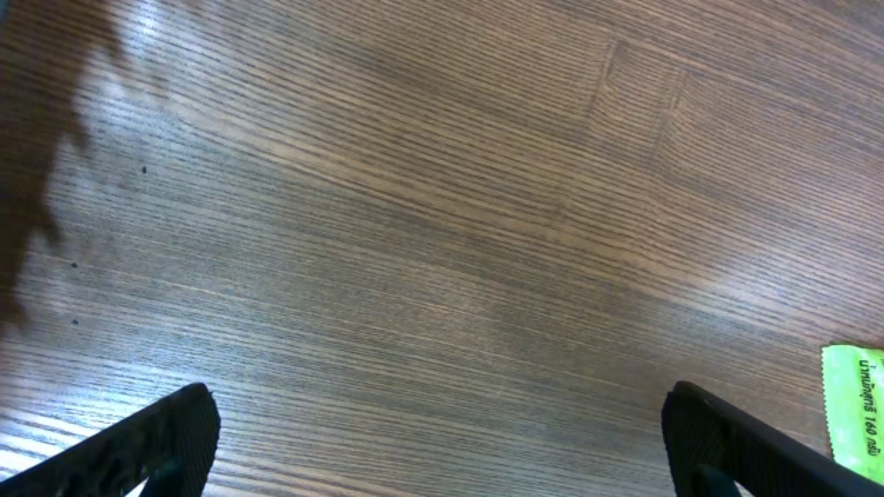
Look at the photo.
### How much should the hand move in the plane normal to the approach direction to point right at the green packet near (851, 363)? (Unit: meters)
right 0.206 m, then down 0.078 m

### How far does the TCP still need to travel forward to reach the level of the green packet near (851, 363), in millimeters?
roughly 105 mm

